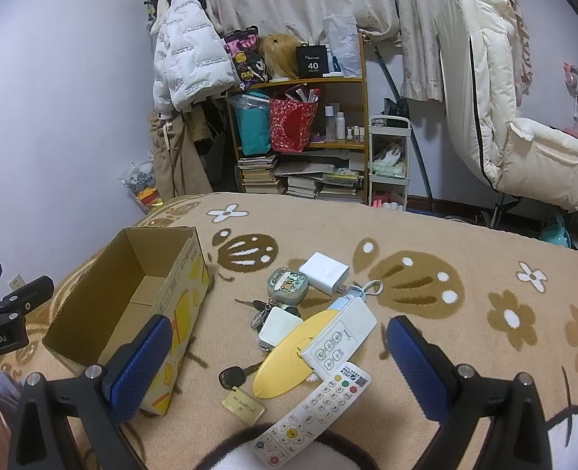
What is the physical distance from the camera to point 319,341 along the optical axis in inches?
10.46

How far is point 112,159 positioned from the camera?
3.672 feet

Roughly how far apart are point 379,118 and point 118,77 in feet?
4.749

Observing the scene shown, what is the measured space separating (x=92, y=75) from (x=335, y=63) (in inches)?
50.48

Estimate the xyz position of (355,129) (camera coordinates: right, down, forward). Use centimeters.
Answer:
(32.3, -50.9, 111.0)

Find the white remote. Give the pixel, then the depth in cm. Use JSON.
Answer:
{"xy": [313, 416], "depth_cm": 20.9}

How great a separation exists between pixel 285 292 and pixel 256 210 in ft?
0.984

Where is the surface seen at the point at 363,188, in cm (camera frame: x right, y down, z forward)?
(37.5, -23.4, 122.7)

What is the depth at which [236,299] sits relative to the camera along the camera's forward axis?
37.2 centimetres

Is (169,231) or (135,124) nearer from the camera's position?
(169,231)

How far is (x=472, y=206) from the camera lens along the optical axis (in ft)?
4.053

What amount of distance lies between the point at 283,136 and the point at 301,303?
35.88 inches

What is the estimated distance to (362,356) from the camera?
276mm

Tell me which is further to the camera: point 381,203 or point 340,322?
point 381,203

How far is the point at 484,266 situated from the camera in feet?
1.199

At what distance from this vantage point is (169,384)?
0.239 meters

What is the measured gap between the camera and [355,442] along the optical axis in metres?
0.186

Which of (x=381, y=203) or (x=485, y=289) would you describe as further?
(x=381, y=203)
